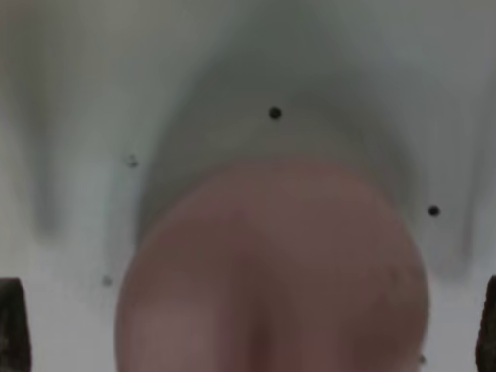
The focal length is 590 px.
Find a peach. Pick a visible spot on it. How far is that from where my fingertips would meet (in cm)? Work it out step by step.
Where the fingertips would meet: pixel (248, 315), depth ≈ 12.0 cm
Peach: pixel (274, 285), depth ≈ 11.5 cm
Ahead = object depth - fingertip depth = 11.5 - 12.0 = -0.5 cm
Right of the fingertips ≈ 0.5 cm
Down from the fingertips ≈ -0.7 cm
Straight-line distance = √(ahead² + right² + down²) = √((-0.5)² + 0.5² + (-0.7)²) = 1.0 cm
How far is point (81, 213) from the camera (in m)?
0.141
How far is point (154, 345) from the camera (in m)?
0.120
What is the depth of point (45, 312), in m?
0.151
